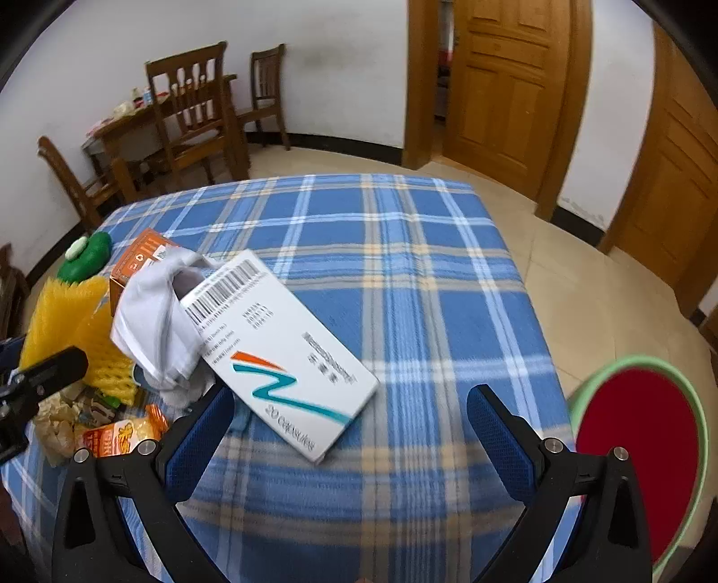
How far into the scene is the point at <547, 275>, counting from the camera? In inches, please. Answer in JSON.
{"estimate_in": 38.5}

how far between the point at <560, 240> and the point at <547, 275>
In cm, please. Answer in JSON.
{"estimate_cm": 38.0}

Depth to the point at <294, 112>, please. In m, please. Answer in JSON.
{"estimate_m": 1.725}

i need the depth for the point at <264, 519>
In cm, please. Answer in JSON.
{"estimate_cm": 9.5}

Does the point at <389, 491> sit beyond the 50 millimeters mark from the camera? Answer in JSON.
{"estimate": true}

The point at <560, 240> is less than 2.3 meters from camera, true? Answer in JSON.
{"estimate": true}

